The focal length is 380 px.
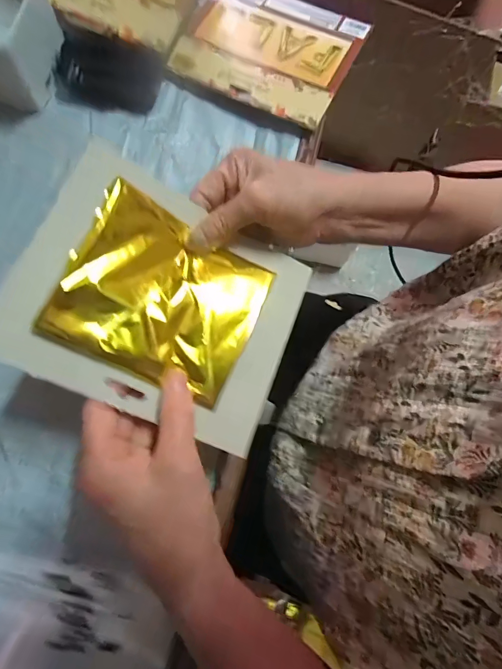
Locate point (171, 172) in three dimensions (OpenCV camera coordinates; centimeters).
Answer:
(-9.0, -18.2, 42.2)

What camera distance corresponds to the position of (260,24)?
0.437m

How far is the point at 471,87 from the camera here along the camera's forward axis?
79.2 centimetres

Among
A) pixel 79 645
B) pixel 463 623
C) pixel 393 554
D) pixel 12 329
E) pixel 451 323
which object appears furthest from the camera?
pixel 12 329

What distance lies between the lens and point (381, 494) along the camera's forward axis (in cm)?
24.1

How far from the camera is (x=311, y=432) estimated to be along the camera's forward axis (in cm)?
36.9

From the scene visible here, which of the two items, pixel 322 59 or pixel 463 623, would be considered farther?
pixel 322 59

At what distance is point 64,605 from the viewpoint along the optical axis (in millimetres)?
303

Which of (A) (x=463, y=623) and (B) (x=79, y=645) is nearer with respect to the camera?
(A) (x=463, y=623)

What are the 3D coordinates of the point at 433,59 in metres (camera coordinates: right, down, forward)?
(0.371, -0.559, 0.763)

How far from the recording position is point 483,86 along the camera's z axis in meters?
0.789

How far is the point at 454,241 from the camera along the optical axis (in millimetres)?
357

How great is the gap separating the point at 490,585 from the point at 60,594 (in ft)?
1.030

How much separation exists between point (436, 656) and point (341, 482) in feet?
0.400

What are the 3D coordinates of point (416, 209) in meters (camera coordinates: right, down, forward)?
(0.139, -0.106, 0.316)

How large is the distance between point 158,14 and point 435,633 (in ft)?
1.862

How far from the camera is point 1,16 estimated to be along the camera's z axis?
1.284 feet

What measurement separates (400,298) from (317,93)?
247mm

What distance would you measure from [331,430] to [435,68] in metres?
0.836

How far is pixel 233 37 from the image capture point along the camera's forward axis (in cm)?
43.3

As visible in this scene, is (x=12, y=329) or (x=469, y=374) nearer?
(x=469, y=374)

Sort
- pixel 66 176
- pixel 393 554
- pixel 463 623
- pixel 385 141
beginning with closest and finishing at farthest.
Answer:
pixel 463 623, pixel 393 554, pixel 66 176, pixel 385 141

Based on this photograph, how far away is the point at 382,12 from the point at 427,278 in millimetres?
653
